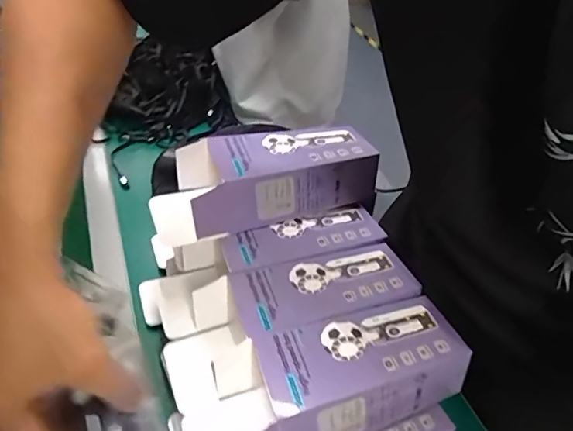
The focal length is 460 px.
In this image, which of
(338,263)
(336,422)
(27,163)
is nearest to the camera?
(27,163)

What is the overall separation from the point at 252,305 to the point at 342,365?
104mm

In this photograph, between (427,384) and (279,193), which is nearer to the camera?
(427,384)

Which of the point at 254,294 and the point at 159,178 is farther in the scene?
the point at 159,178

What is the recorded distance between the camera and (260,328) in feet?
1.440

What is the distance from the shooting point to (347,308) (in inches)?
18.12

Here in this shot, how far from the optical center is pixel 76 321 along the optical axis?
278 millimetres

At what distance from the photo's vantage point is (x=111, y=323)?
352 mm

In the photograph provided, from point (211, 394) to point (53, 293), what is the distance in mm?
223

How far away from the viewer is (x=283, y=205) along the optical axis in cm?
53.1

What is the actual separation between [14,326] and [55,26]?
0.183 meters

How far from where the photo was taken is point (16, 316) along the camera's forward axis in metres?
0.261

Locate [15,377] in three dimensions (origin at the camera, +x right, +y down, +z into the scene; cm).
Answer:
(-15.4, 9.1, 25.8)

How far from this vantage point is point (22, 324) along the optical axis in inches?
10.33

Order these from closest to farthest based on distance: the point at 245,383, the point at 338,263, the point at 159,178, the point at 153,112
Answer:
the point at 245,383 < the point at 338,263 < the point at 159,178 < the point at 153,112

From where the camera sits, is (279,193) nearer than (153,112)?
Yes

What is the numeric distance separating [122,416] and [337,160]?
1.136ft

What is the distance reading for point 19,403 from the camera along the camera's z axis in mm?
265

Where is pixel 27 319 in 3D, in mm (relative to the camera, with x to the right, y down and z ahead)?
(-150, 60, 264)

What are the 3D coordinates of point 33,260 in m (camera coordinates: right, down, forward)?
(-0.153, 0.027, 0.275)

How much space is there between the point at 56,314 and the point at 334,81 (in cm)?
76.0

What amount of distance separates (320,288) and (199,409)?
16.6 cm

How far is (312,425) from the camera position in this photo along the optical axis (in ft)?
1.315
